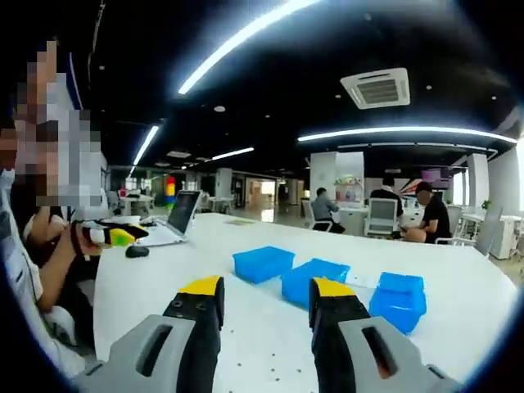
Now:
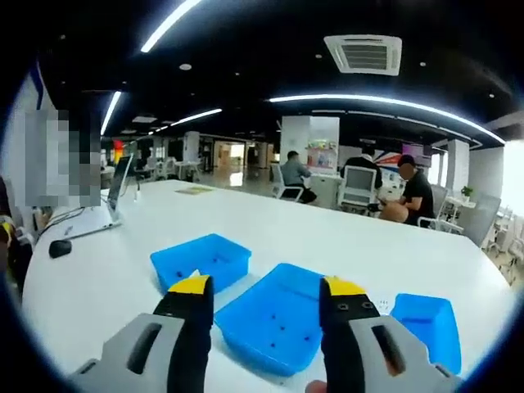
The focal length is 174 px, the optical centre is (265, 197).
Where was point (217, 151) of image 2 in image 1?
[248, 188]
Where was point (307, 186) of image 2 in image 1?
[336, 220]
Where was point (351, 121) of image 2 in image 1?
[375, 153]
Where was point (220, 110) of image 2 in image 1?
[252, 148]
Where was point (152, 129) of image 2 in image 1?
[186, 164]
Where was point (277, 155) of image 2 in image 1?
[307, 192]
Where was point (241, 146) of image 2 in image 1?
[272, 183]
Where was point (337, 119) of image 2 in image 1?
[361, 153]
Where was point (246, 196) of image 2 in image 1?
[284, 228]
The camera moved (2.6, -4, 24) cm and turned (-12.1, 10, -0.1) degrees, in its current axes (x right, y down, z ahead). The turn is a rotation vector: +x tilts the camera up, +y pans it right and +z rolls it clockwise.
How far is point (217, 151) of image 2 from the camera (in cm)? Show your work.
In image 1: (248, 188)
Lens distortion: small
Corrected for the turn = (248, 188) rotated by (12.1, -10, 0.1) degrees = (215, 149)
Shift in x = 215 - 217 = -2 px, too small to triangulate
Estimated depth ≈ 443.9 cm
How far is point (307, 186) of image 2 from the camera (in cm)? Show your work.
In image 1: (336, 220)
Lens distortion: small
Corrected for the turn = (336, 220) rotated by (12.1, -10, 0.1) degrees = (302, 183)
Shift in x = 302 - 307 = -5 px, too small to triangulate
Estimated depth ≈ 299.9 cm
